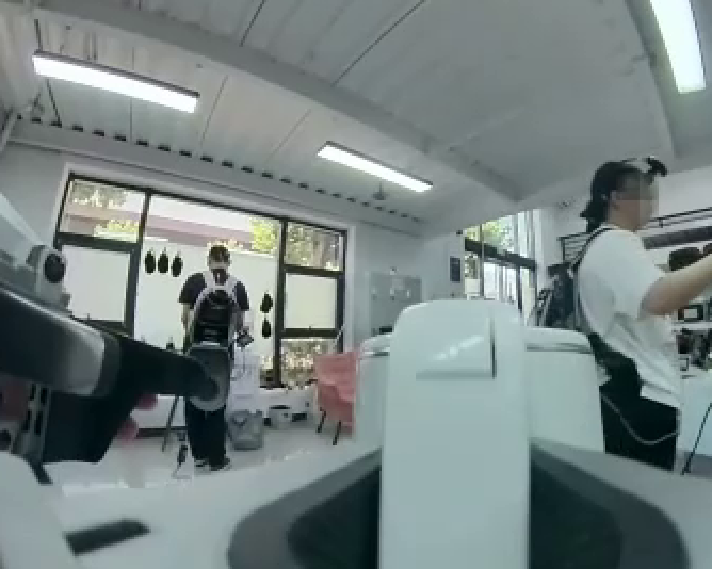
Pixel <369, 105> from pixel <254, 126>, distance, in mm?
1121
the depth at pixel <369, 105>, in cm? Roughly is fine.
246
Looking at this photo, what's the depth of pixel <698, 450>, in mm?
1064
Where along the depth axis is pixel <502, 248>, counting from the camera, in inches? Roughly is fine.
206
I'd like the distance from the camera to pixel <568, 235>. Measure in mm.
5387
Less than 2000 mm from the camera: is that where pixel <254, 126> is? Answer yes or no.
No.
